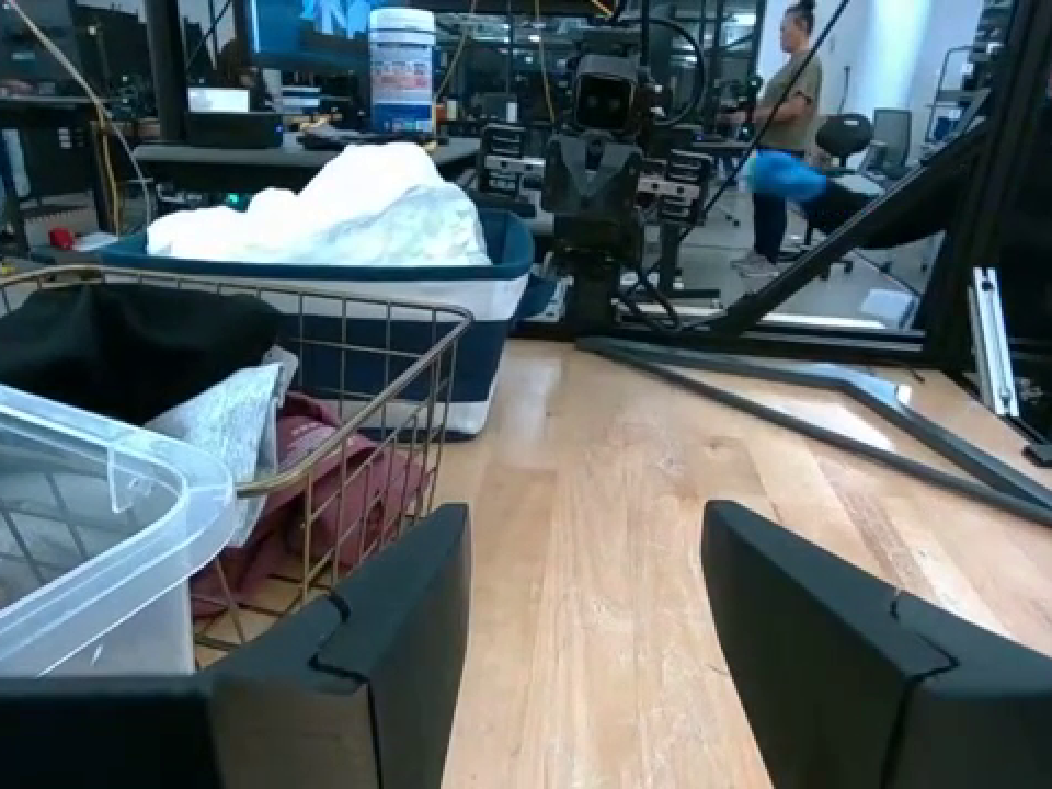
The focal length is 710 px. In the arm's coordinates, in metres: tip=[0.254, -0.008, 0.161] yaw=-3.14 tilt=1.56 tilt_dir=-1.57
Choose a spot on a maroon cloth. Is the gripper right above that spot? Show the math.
Maroon cloth: pixel (358, 516)
Going straight down, the gripper lands: below the picture
Gap right in the picture ≈ -0.084 m
Gap up in the picture ≈ 0.215 m
Picture right, in the arm's axes = (cos(yaw), sin(yaw)) = (cos(-3.14), sin(-3.14)) = (-1.000, -0.002)
Picture up, in the arm's axes = (-sin(yaw), cos(yaw)) = (0.002, -1.000)
Move = gap right × picture right + gap up × picture up = -0.084 × (-1.000, -0.002) + 0.215 × (0.002, -1.000) = (0.084, -0.215) m
Target = tip + move = (0.254, -0.008) + (0.084, -0.215) = (0.338, -0.223) m
Length of the move = √(0.084² + (-0.215)²) = 0.231 m
Lined up (within 0.02 m)? 0.231 ≥ 0.02, so no
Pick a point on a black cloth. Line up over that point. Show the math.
Black cloth: pixel (112, 349)
Going straight down, the gripper lands: below the picture
Gap right in the picture ≈ -0.207 m
Gap up in the picture ≈ 0.235 m
Picture right, in the arm's axes = (cos(yaw), sin(yaw)) = (cos(-3.14), sin(-3.14)) = (-1.000, -0.002)
Picture up, in the arm's axes = (-sin(yaw), cos(yaw)) = (0.002, -1.000)
Move = gap right × picture right + gap up × picture up = -0.207 × (-1.000, -0.002) + 0.235 × (0.002, -1.000) = (0.207, -0.235) m
Target = tip + move = (0.254, -0.008) + (0.207, -0.235) = (0.461, -0.243) m
Length of the move = √(0.207² + (-0.235)²) = 0.313 m
Lined up already (within 0.02 m)? 0.313 ≥ 0.02, so no
